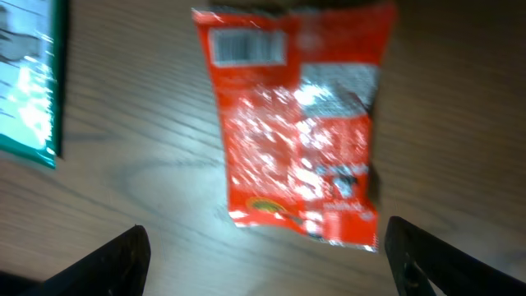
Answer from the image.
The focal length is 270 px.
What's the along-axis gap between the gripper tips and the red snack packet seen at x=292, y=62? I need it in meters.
0.078 m
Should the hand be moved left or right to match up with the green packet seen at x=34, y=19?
left
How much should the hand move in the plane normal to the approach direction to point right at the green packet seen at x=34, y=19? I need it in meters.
0.144 m to the left; 0.075 m up
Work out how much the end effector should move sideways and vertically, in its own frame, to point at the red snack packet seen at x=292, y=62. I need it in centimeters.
1.7 cm to the right; 5.3 cm up
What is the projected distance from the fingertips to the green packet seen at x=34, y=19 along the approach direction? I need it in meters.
0.113 m
